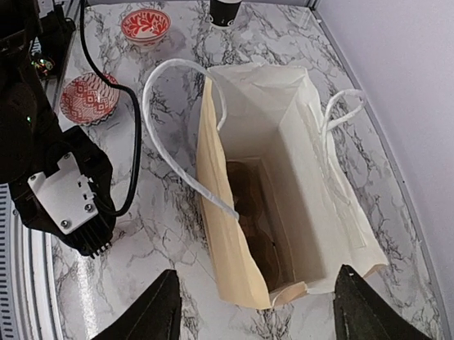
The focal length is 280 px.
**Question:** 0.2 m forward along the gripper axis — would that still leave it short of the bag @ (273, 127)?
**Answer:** Yes.

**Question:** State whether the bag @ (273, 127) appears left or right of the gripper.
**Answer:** right

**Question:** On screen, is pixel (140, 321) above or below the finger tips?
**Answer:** Below.

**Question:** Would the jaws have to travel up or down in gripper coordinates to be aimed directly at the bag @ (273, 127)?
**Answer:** Down.

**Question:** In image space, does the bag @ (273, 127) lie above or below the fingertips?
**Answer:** Above.

